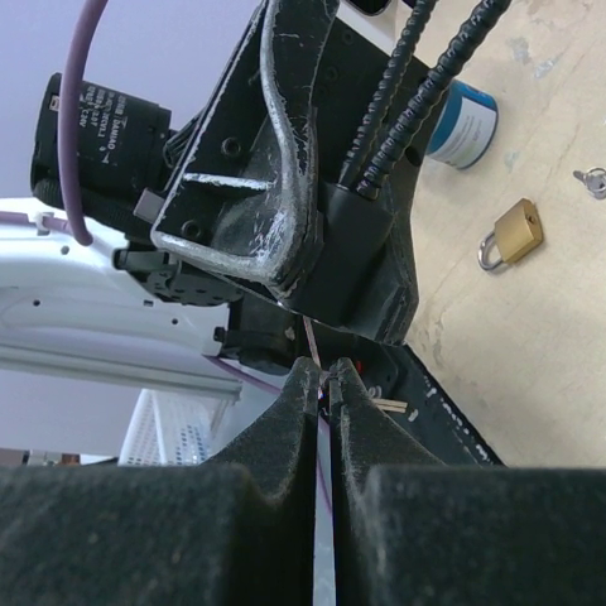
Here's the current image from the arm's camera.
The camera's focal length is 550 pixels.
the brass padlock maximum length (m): 0.059
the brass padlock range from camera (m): 0.384
